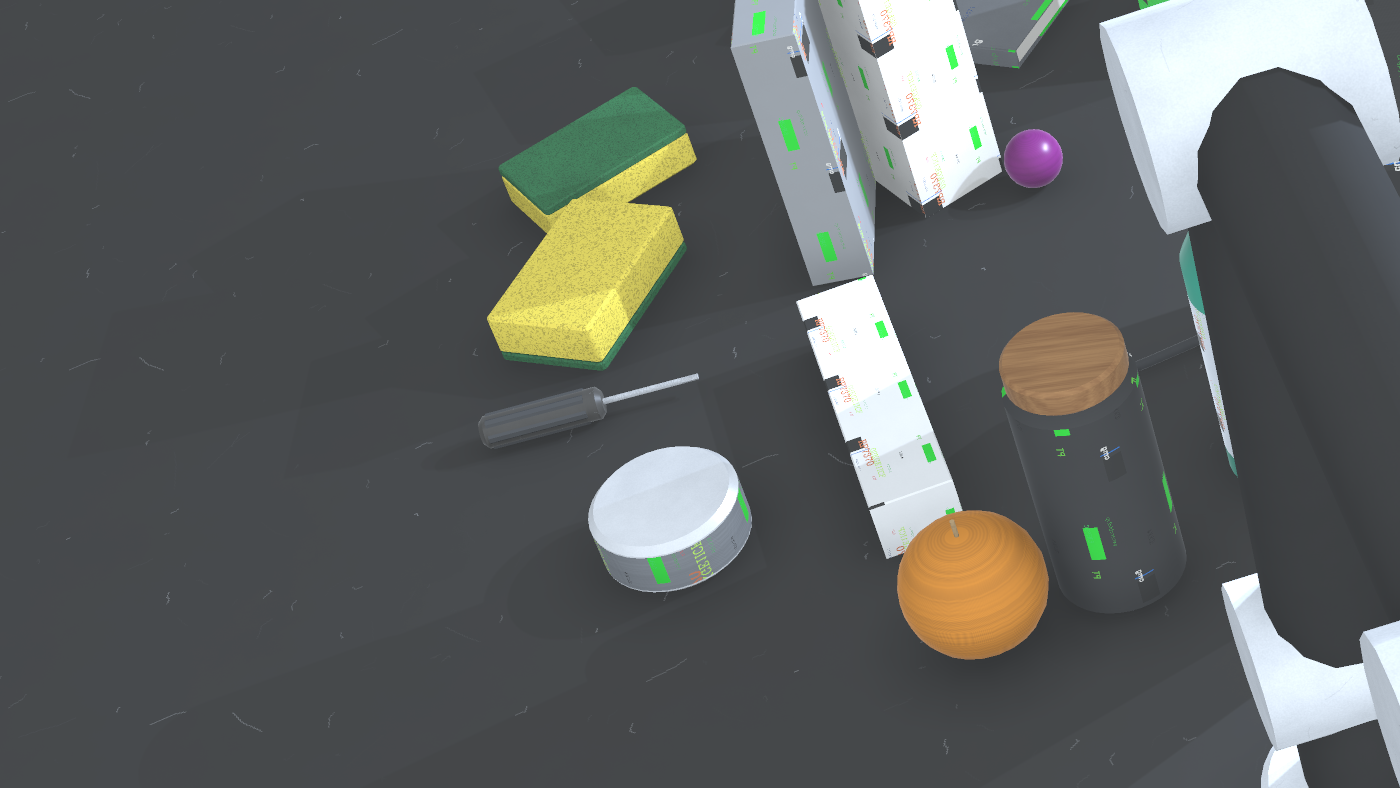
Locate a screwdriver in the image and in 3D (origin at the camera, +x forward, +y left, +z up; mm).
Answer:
[554, 414], at (1800, 84, -12)

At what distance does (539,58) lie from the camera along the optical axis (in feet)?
6.954

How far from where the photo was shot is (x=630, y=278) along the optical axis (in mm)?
1856

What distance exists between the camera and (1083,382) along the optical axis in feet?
4.853

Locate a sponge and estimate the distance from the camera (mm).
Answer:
[587,284], 1854 mm

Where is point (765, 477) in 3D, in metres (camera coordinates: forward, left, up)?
(1.731, -0.036, -0.046)

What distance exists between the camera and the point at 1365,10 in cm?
103.3

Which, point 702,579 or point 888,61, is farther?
point 888,61

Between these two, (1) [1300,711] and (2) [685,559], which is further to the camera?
(2) [685,559]

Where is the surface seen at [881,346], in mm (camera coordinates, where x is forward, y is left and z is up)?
(1726, -100, 26)

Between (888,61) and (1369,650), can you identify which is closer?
(1369,650)

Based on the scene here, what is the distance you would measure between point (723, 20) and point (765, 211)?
0.223 meters

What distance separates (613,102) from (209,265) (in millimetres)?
289

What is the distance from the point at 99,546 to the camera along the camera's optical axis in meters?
1.858

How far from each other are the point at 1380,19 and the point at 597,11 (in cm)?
77.3

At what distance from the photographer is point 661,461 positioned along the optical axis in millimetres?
1712

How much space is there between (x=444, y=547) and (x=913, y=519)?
0.939 ft

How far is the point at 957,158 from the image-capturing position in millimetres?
1853

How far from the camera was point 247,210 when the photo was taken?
2084mm
